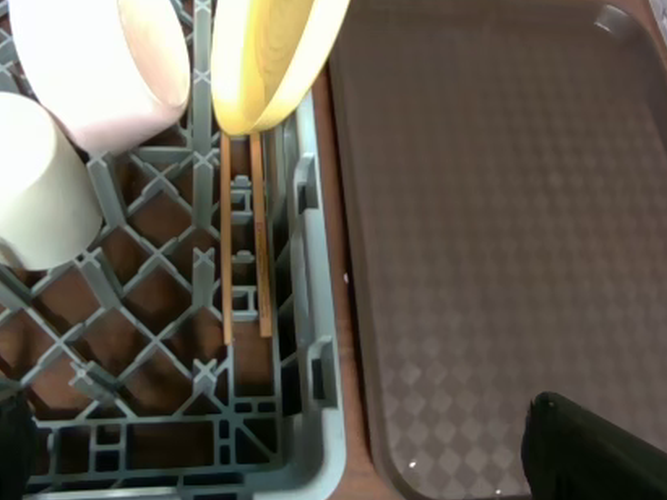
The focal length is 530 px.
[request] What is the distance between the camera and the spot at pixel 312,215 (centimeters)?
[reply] Approx. 26.5 cm.
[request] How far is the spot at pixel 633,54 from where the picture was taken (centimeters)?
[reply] Approx. 50.5 cm.
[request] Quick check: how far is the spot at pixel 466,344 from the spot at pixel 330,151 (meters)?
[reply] Approx. 0.168 m.
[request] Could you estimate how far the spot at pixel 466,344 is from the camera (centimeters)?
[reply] Approx. 36.8 cm.
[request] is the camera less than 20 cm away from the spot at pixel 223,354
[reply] No.
